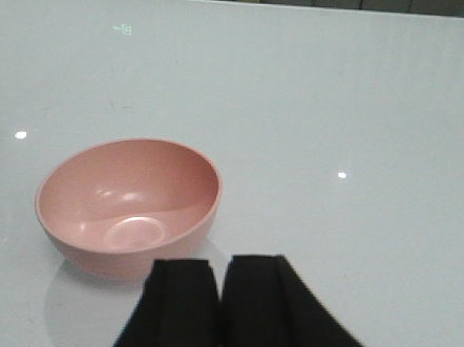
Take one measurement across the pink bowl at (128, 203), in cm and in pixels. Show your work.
True size: about 13.2 cm
Edges: (53, 241), (214, 167)
Size in the image = sqrt((214 - 53)^2 + (241 - 167)^2) = 177 px
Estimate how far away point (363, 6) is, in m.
1.258
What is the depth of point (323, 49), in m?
0.745
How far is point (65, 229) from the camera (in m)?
0.393
